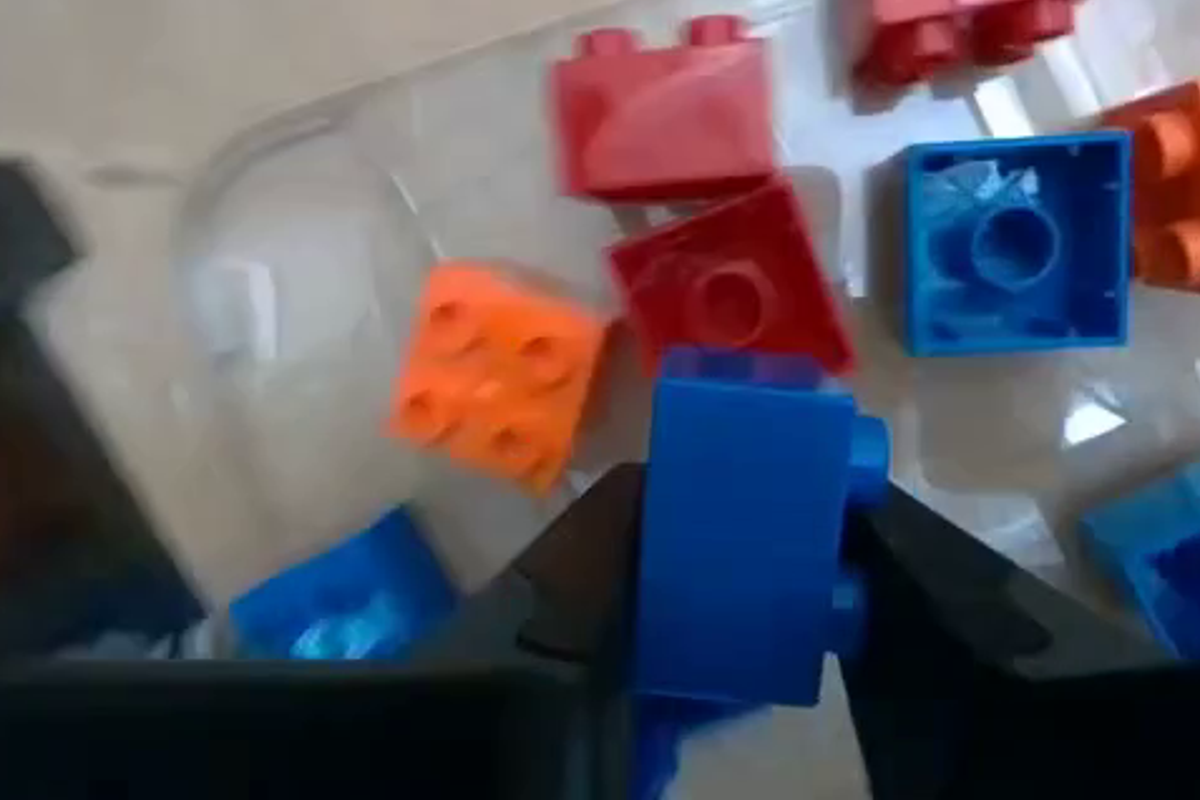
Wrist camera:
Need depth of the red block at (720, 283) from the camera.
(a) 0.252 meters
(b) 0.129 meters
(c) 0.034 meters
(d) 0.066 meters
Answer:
(b)
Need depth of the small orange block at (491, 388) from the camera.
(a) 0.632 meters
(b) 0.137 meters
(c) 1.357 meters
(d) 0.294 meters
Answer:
(b)
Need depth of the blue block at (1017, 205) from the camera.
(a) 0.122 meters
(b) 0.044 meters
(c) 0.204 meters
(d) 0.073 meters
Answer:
(a)
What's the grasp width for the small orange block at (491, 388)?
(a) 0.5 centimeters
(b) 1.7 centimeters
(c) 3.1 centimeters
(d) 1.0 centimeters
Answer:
(c)
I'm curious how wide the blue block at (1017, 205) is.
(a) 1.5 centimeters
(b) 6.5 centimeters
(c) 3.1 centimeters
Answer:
(c)
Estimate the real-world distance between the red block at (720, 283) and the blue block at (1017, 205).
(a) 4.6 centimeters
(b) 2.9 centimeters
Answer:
(a)
